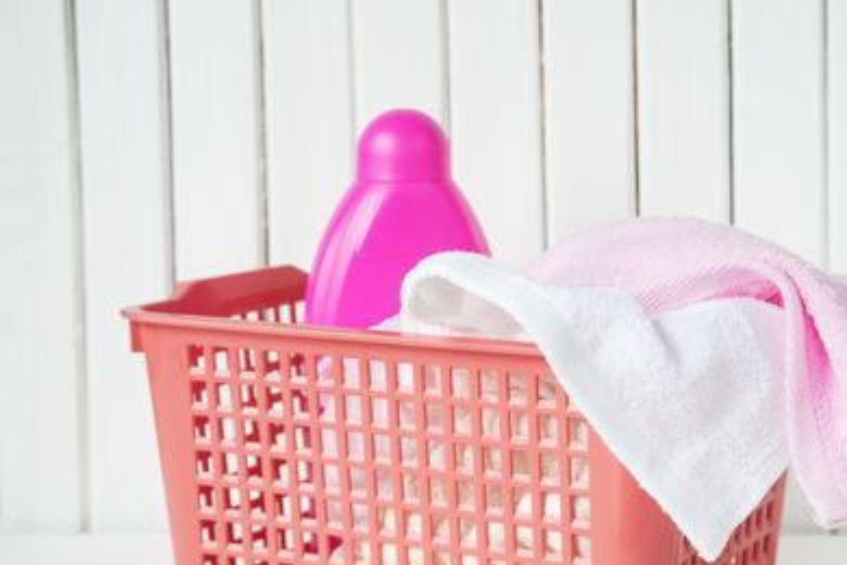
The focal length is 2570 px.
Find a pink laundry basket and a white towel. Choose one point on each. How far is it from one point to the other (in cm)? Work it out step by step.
Pink laundry basket: at (420, 516), depth ≈ 101.2 cm
White towel: at (637, 381), depth ≈ 93.8 cm
Offset across the image ≈ 9.9 cm
Depth offset = 101.2 - 93.8 = 7.4 cm
Total distance = √(offset across the image² + depth offset²) = √(9.9² + 7.4²) = 12.4 cm
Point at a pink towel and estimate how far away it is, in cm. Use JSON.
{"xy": [824, 344], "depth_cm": 98.3}
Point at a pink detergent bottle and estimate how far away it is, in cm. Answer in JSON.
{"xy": [389, 222], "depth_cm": 113.9}
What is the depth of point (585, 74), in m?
1.253
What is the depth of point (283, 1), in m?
1.273
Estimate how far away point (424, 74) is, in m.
1.268
